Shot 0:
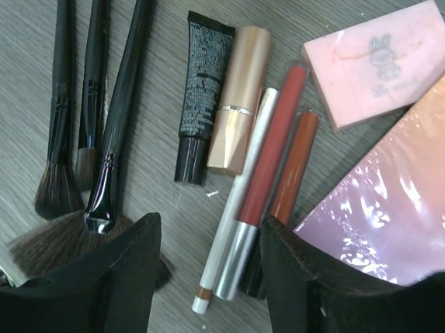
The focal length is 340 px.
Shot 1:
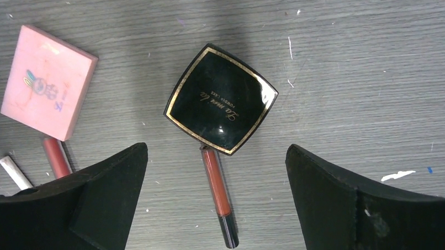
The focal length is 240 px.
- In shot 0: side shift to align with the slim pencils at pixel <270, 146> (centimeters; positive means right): 3
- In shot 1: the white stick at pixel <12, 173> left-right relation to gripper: left
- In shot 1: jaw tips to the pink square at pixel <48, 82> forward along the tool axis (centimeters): 5
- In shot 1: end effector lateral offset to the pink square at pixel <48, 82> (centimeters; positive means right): -12
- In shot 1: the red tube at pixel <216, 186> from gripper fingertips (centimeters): 7
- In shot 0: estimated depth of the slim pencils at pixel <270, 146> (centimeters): 18
